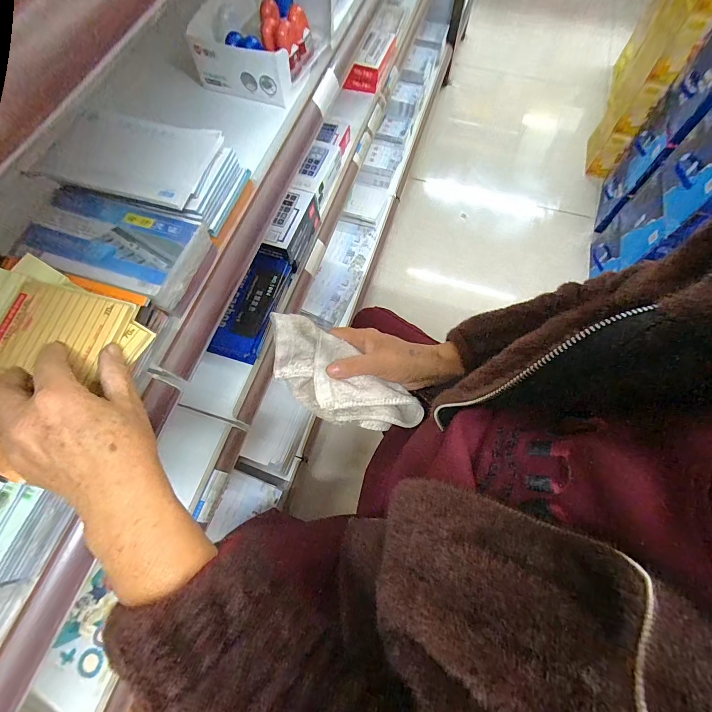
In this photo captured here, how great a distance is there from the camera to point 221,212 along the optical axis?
40.6 cm

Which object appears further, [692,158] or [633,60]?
[633,60]

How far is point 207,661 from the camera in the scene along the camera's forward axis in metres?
0.207

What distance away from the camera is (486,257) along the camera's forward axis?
149.6 cm

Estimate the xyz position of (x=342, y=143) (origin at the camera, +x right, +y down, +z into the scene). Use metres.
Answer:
(-0.032, -0.498, 0.837)

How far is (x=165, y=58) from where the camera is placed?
1.857ft

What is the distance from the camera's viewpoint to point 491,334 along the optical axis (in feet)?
1.263

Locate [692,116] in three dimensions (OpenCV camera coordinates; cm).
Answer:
(98.6, -70.1, 104.6)

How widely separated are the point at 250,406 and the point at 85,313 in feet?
1.146

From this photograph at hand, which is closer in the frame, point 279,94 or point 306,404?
point 306,404

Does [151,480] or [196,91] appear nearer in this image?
[151,480]

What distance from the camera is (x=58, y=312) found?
30.8cm

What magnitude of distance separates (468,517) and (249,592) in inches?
5.91

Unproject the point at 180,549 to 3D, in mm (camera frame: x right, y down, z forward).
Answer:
(-114, 126, 233)

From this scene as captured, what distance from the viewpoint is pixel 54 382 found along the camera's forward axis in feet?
0.783

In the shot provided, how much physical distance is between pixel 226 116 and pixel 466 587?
688mm

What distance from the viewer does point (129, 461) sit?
0.234 metres

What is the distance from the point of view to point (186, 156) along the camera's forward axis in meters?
0.389

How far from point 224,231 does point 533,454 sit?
0.399m

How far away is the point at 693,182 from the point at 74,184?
1283 millimetres

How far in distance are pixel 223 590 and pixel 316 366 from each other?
0.218 meters

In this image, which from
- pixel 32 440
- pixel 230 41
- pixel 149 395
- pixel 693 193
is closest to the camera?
pixel 32 440

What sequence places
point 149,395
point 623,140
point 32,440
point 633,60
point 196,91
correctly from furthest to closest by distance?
point 633,60
point 623,140
point 196,91
point 149,395
point 32,440
